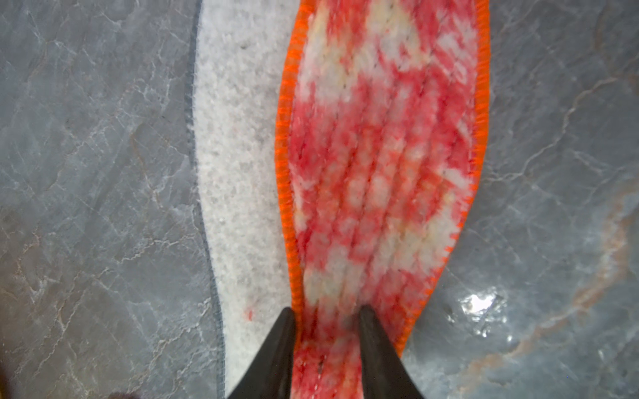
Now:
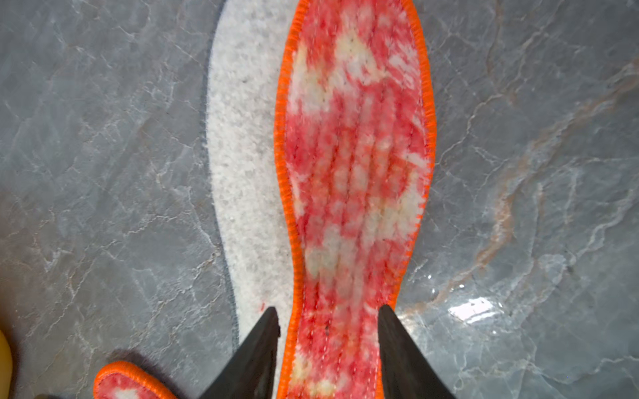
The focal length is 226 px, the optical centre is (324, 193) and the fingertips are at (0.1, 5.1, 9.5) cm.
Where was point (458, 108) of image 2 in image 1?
[549, 99]
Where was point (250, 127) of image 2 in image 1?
[249, 108]
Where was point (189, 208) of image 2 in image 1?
[192, 232]
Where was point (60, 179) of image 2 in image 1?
[43, 197]
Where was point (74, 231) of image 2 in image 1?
[61, 257]
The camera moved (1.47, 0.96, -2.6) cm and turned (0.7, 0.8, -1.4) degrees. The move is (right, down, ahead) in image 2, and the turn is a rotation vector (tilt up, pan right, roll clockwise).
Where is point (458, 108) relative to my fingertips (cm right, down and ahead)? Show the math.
Match in image 1: (549, 99)
Lens distortion: small
With the camera's turn undone = (549, 99) rotated by (-0.7, -0.8, 1.4) degrees = (544, 109)
Parallax in x = 544 - 458 = 86 px
Pixels from centre = 544 - 324 = 220 px
Depth = (focal length * move right - pixels from centre * move ahead) / parallax = (226 * 1.47 - 220 * (-2.6)) / 86 = (332.22 - (-572)) / 86 = 904.22 / 86 = 10.5 cm
Right of the camera: about 6.2 cm
Down from the camera: about -3.7 cm
Offset = (right, down, depth) - fingertips = (6.2, -3.7, 10.5) - (0.1, 5.1, 9.5) = (6.1, -8.8, 1.0) cm
If I closed now, would that point be between the fingertips? no
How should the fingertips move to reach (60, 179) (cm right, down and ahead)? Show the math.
Match in image 1: (43, 197)
Lens distortion: small
With the camera's turn undone = (43, 197) rotated by (-0.7, -0.8, 1.4) degrees = (35, 193)
Parallax in x = 35 - 60 = -25 px
Pixels from centre = 35 - 324 = -289 px
Depth = (focal length * move right - pixels from centre * move ahead) / parallax = (226 * 1.47 - (-289) * (-2.6)) / (-25) = (332.22 - 751.4) / (-25) = -419.18 / (-25) = 16.8 cm
Right of the camera: about -19.8 cm
Down from the camera: about -1.0 cm
Offset = (right, down, depth) - fingertips = (-19.8, -1.0, 16.8) - (0.1, 5.1, 9.5) = (-19.9, -6.1, 7.3) cm
If I closed now, would that point be between the fingertips? no
